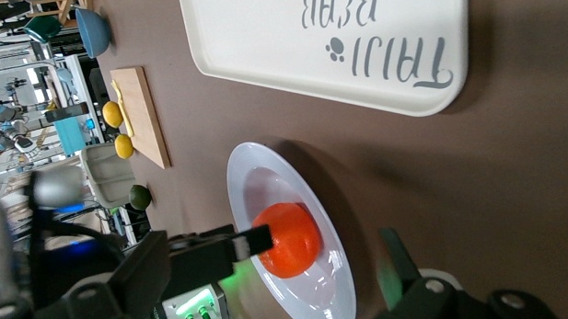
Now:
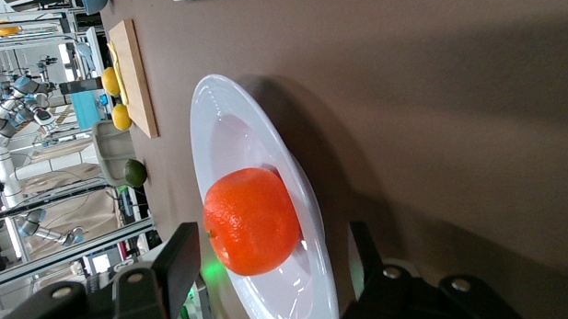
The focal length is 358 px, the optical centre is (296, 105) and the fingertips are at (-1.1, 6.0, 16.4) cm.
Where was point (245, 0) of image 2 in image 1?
[271, 92]
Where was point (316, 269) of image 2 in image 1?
[338, 270]
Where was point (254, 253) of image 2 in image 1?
[289, 261]
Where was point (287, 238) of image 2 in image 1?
[312, 251]
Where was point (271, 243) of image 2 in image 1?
[300, 254]
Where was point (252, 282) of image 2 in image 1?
[284, 283]
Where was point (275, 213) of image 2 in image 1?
[304, 235]
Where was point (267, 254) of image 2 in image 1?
[298, 262]
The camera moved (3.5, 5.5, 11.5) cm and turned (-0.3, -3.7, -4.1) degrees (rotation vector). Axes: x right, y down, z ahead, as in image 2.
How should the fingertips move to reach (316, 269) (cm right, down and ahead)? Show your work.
Match in image 1: (338, 270)
Lens distortion: small
Corrected for the turn = (338, 270) rotated by (0.3, 3.7, 4.1) degrees = (350, 273)
Shift in x = 350 − 316 = 34 px
Pixels from centre = 350 − 296 = 54 px
Depth = (focal length × move right − pixels from centre × move ahead) / shift = (358 × 3.5 − 54 × 11.5) / 34 = (1253 − 621) / 34 = 632 / 34 = 18.6 cm
Right of the camera = (x − centre x) × depth / focal length = (316 − 296) × 18.6 / 358 = 1.0 cm
Down from the camera = (y − centre y) × depth / focal length = (269 − 105) × 18.6 / 358 = 8.5 cm
Offset = (right, down, depth) − fingertips = (1.0, 8.5, 18.6) − (-1.1, 6.0, 16.4) = (2.1, 2.5, 2.2) cm
Between the fingers? no
